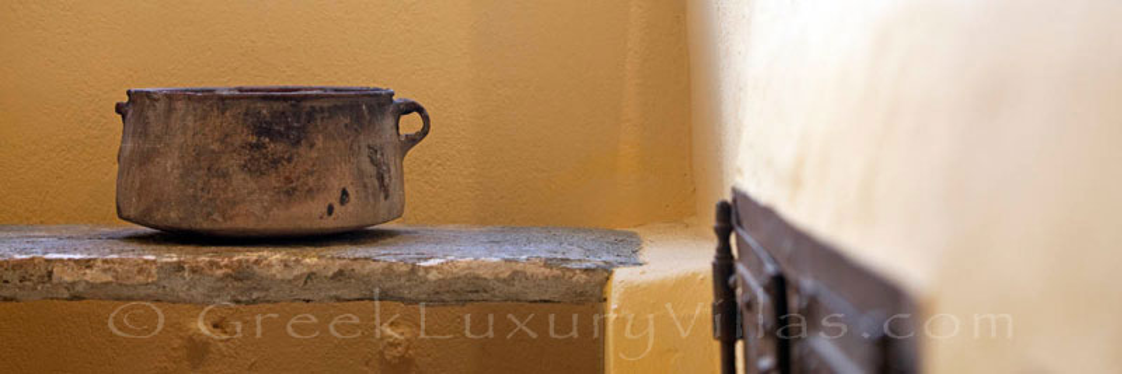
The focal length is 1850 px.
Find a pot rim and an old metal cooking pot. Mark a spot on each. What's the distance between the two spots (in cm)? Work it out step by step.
Pot rim: pixel (267, 91), depth: about 184.0 cm
Old metal cooking pot: pixel (262, 160), depth: about 169.2 cm
Offset across the image: about 7.3 cm
Depth offset = 184.0 - 169.2 = 14.8 cm
Straight-line distance = sqrt(offset across the image^2 + depth offset^2) = sqrt(7.3^2 + 14.8^2) = 16.5 cm
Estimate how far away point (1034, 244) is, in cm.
89.8
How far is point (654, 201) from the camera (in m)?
1.96
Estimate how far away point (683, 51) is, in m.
1.94
